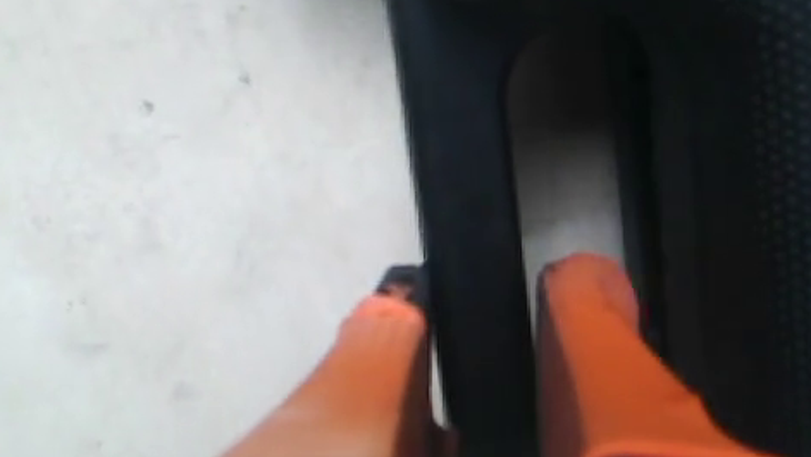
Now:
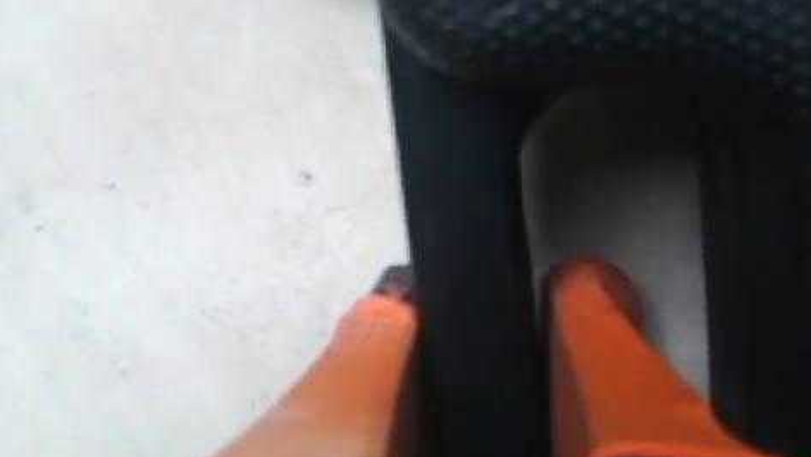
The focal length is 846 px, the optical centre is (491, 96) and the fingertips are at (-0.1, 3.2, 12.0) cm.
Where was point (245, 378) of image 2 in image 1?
[67, 282]
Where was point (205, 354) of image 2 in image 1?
[31, 259]
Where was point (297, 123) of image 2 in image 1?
[145, 58]
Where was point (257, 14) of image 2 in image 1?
out of view
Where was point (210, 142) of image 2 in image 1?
[62, 66]
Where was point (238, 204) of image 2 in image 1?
[81, 125]
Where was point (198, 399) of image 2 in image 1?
[20, 300]
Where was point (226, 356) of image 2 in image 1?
[51, 261]
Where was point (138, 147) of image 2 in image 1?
out of view
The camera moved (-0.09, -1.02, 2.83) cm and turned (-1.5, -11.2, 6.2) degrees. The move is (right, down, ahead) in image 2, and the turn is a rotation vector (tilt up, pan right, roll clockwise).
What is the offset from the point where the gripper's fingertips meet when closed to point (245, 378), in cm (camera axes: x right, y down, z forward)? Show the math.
Match in image 1: (67, 282)
Lens distortion: small
Corrected for the turn = (67, 282) rotated by (1.5, 11.2, -6.2) degrees = (278, 279)
Disparity in y = 279 - 378 = -99 px
Pixels from centre = 279 - 96 = 183 px
Depth = (focal length * move down - pixels from centre * move ahead) / disparity = (846 * (-1.02) - 183 * 2.83) / (-99) = (-862.92 - 517.89) / (-99) = -1380.81 / (-99) = 13.9 cm
Right of the camera = (x - centre x) * depth / focal length = (245 - 491) * 13.9 / 846 = -4.0 cm
Down from the camera = (y - centre y) * depth / focal length = (378 - 96) * 13.9 / 846 = 4.6 cm
Offset = (right, down, depth) - fingertips = (-4.0, 4.6, 13.9) - (-0.1, 3.2, 12.0) = (-3.9, 1.4, 1.9) cm
Would closing now pinch that exact spot? no
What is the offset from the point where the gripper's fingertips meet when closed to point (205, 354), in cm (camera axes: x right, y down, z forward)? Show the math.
Match in image 1: (31, 259)
Lens distortion: small
Corrected for the turn = (31, 259) rotated by (1.5, 11.2, -6.2) degrees = (245, 261)
Disparity in y = 261 - 354 = -93 px
Pixels from centre = 261 - 96 = 165 px
Depth = (focal length * move down - pixels from centre * move ahead) / disparity = (846 * (-1.02) - 165 * 2.83) / (-93) = (-862.92 - 466.95) / (-93) = -1329.87 / (-93) = 14.3 cm
Right of the camera = (x - centre x) * depth / focal length = (205 - 491) * 14.3 / 846 = -4.8 cm
Down from the camera = (y - centre y) * depth / focal length = (354 - 96) * 14.3 / 846 = 4.4 cm
Offset = (right, down, depth) - fingertips = (-4.8, 4.4, 14.3) - (-0.1, 3.2, 12.0) = (-4.7, 1.2, 2.3) cm
Would closing now pinch that exact spot? no
